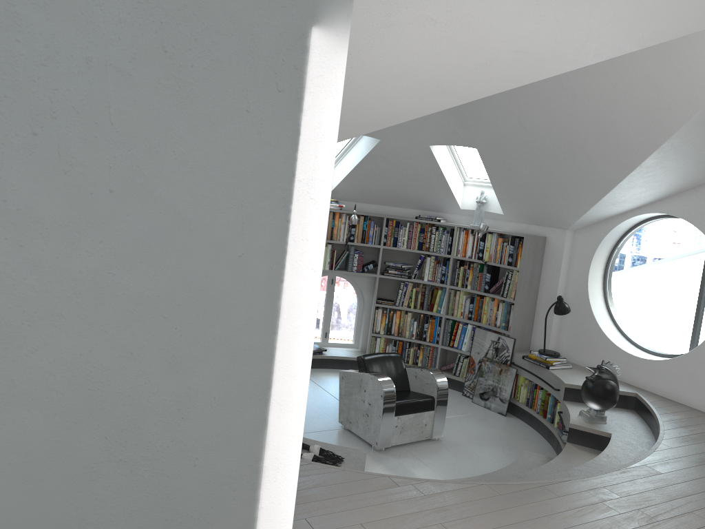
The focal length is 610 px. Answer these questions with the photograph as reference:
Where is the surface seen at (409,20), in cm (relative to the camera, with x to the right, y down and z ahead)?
(27, -106, 287)

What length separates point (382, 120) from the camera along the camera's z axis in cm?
385

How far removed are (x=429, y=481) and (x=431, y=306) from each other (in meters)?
4.31

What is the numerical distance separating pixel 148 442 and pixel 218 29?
144 centimetres

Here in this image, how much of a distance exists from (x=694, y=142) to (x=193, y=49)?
4.12 metres

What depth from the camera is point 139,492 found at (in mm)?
2149

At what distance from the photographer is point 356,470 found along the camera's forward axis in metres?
3.60

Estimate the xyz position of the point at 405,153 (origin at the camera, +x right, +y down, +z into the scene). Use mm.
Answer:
(617, -1073, 7052)

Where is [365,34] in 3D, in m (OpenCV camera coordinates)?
(0.06, -1.02, 2.94)

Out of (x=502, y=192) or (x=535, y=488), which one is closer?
(x=535, y=488)

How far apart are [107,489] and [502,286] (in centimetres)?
577

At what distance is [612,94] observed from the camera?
178 inches

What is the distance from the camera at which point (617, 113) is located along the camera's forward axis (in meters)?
4.68

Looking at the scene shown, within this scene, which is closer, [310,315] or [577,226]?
[310,315]

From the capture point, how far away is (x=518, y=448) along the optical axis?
6.01m

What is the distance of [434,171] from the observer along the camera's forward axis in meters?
7.24

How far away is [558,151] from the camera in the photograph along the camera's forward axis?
562cm

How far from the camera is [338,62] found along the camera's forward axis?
230 cm

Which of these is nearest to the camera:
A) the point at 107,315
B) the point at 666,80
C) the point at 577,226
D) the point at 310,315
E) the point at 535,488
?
the point at 107,315

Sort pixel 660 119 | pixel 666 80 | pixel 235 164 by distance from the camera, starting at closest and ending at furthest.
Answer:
pixel 235 164 < pixel 666 80 < pixel 660 119

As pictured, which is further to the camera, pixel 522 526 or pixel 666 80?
pixel 666 80

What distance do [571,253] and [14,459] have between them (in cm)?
622

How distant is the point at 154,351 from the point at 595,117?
13.3 feet
